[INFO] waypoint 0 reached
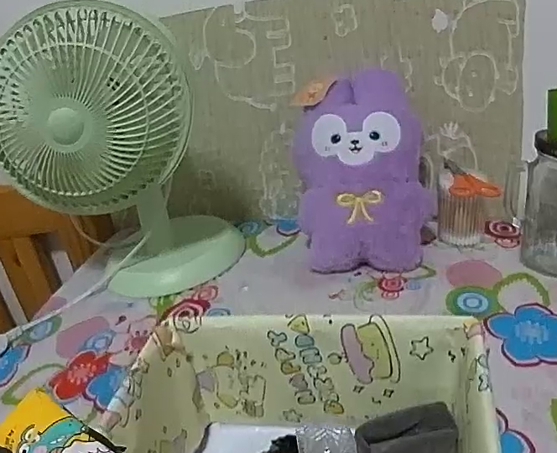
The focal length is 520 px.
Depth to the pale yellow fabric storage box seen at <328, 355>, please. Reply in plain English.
The pale yellow fabric storage box seen at <328, 355> is at a depth of 30 cm.
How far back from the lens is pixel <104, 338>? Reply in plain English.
Measured from the camera, pixel <104, 338> is 49 cm away.
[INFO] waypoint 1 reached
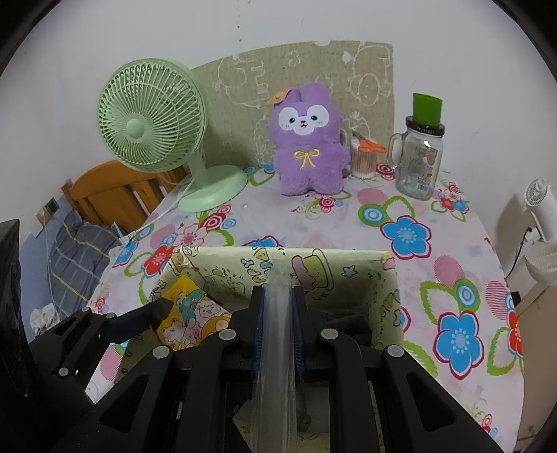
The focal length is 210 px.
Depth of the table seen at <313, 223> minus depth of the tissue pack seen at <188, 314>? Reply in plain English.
The table seen at <313, 223> is more remote from the camera than the tissue pack seen at <188, 314> by 21 cm.
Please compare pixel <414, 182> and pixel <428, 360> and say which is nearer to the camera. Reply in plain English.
The nearer to the camera, of pixel <414, 182> and pixel <428, 360>, is pixel <428, 360>.
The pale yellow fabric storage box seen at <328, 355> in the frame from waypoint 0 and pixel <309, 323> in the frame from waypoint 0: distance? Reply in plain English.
Between the pale yellow fabric storage box seen at <328, 355> in the frame from waypoint 0 and pixel <309, 323> in the frame from waypoint 0, the distance is 2 cm.
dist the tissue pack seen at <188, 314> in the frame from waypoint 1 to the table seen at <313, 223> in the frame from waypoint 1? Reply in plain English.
The distance separating the tissue pack seen at <188, 314> in the frame from waypoint 1 and the table seen at <313, 223> in the frame from waypoint 1 is roughly 25 cm.
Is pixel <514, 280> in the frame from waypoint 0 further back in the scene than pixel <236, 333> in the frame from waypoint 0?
Yes
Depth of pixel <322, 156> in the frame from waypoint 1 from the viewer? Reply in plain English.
The distance from the camera to pixel <322, 156> in the frame from waypoint 1 is 34 cm.
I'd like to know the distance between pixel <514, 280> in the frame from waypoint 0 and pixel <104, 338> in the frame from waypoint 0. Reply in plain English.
distance from pixel <514, 280> in the frame from waypoint 0 to pixel <104, 338> in the frame from waypoint 0 is roughly 41 cm
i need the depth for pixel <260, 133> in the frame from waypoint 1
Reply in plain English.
Pixel <260, 133> in the frame from waypoint 1 sits 46 cm from the camera.
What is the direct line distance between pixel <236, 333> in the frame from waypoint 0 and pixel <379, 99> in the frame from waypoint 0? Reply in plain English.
Going straight from pixel <236, 333> in the frame from waypoint 0 to pixel <379, 99> in the frame from waypoint 0 covers 34 cm.
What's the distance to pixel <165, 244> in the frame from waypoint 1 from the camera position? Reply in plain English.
The estimated depth of pixel <165, 244> in the frame from waypoint 1 from the camera is 36 cm.
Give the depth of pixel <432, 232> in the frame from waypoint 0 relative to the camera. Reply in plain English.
Pixel <432, 232> in the frame from waypoint 0 sits 58 cm from the camera.
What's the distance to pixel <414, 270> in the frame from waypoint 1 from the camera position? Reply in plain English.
The distance from the camera to pixel <414, 270> in the frame from waypoint 1 is 23 cm.
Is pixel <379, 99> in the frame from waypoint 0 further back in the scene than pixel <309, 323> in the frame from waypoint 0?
Yes
